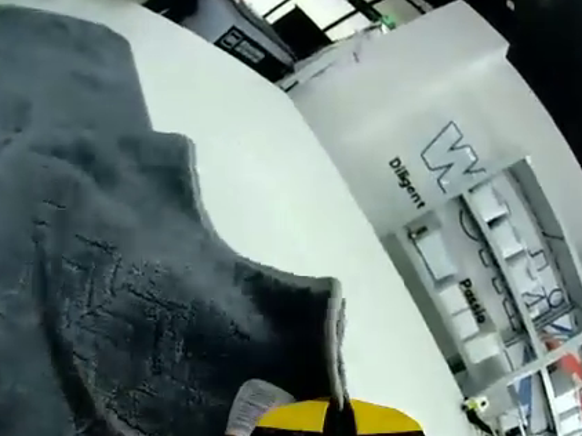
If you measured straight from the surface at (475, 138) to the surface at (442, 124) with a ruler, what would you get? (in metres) 0.331 metres
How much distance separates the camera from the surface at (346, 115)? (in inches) 100.1 inches
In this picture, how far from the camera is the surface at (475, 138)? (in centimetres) 220.5 centimetres
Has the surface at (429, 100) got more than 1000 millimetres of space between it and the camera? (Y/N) Y
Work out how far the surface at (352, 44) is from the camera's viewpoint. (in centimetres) 229.0 centimetres
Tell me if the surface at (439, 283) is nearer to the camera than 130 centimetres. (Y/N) N
